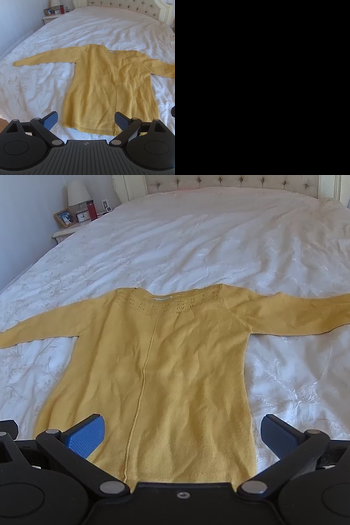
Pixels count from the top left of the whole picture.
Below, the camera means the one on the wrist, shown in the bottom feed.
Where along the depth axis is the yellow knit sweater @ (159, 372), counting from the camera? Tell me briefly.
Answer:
Roughly 444 mm from the viewpoint.
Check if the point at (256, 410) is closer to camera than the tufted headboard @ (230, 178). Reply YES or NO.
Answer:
YES.
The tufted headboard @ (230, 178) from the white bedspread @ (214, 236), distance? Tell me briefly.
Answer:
Roughly 1019 mm in a straight line.
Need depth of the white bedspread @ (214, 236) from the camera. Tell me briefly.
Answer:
About 884 mm.
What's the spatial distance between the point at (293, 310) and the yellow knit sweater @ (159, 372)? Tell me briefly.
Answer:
Just about 330 mm.
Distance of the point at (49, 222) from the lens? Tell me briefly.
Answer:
The camera is 1704 mm from the point at (49, 222).
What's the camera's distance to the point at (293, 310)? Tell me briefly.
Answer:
498 mm from the camera.
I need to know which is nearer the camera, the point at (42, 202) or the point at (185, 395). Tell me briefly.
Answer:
The point at (185, 395) is the nearer one.
